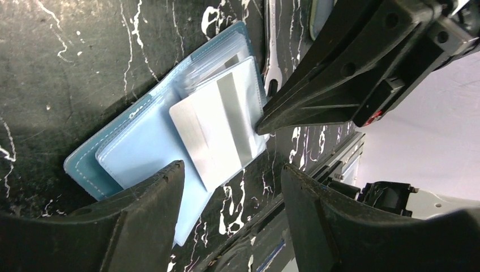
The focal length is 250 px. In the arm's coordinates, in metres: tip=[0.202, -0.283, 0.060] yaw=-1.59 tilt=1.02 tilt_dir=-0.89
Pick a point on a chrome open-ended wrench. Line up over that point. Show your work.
Chrome open-ended wrench: pixel (272, 72)
Going straight down, the gripper lands at: (194, 154)
Error right in the picture ~ 0.118 m
Error up in the picture ~ 0.052 m
Picture right, in the arm's axes = (cos(yaw), sin(yaw)) = (cos(-1.59), sin(-1.59)) = (-0.019, -1.000)
Picture up, in the arm's axes = (-sin(yaw), cos(yaw)) = (1.000, -0.019)
Move = error right * picture right + error up * picture up = 0.118 * (-0.019, -1.000) + 0.052 * (1.000, -0.019) = (0.050, -0.119) m
Goal = tip + move = (0.202, -0.283) + (0.050, -0.119) = (0.252, -0.402) m
Distance to move = sqrt(0.050**2 + (-0.119)**2) = 0.129 m
Lined up already (within 0.02 m)? 0.129 >= 0.02, so no
